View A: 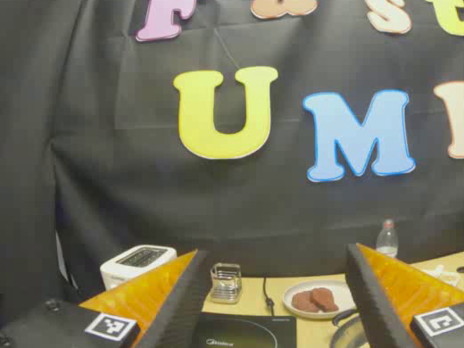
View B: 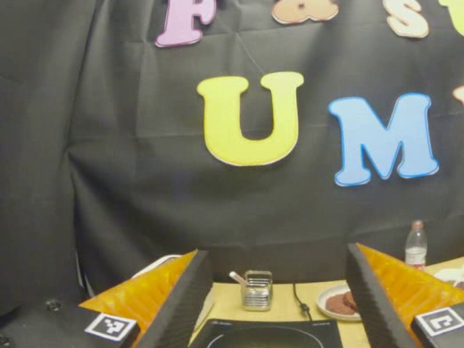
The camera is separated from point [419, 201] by 0.811 meters.
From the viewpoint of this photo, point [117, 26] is 1.039 meters away.
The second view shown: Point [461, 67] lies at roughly 0.785 meters from the camera.
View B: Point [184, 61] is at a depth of 0.971 meters.
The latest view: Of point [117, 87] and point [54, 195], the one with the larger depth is point [117, 87].
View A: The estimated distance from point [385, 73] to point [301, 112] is 0.365 meters.
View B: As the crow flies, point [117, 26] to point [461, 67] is 1.501 meters.
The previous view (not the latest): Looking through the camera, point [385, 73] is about 0.853 meters away.
